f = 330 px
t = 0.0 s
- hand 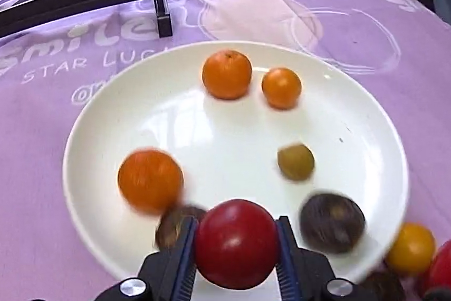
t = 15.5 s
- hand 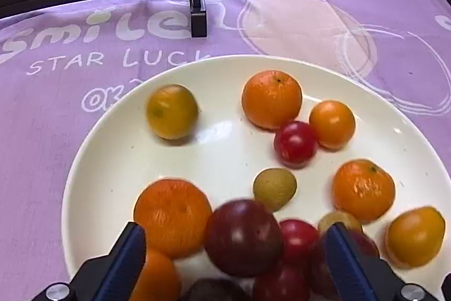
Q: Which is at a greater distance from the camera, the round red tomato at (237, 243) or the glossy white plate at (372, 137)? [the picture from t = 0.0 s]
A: The glossy white plate is deeper.
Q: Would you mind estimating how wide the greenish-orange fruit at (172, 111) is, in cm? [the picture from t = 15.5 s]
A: The greenish-orange fruit at (172, 111): about 3.7 cm.
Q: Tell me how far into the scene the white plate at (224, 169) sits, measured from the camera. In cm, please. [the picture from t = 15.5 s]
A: Depth: 22.6 cm.
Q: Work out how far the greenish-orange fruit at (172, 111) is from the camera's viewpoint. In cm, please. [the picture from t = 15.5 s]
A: About 20.9 cm from the camera.
